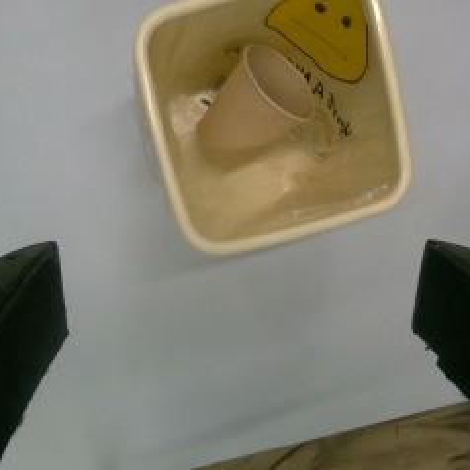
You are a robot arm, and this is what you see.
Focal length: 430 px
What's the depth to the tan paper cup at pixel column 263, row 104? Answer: 12.0 in
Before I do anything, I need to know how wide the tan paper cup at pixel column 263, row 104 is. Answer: 2.4 in
